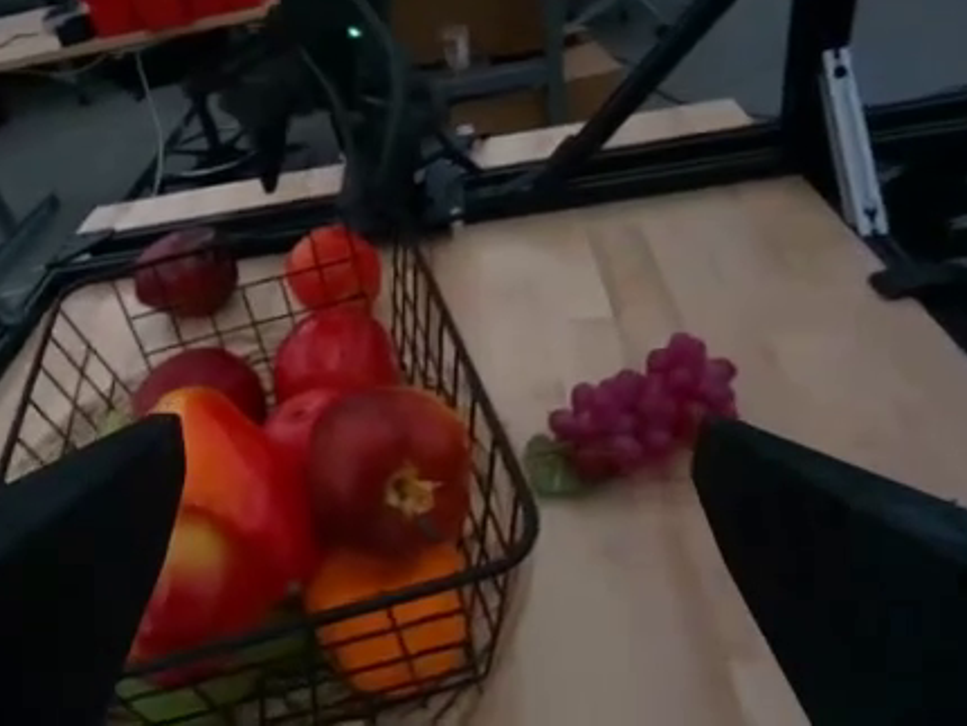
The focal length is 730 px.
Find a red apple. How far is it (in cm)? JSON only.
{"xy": [185, 277], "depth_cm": 62.9}
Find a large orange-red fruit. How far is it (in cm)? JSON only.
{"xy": [390, 455], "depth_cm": 30.0}
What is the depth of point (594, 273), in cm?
60.7
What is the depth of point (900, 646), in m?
0.072
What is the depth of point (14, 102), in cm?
498.9
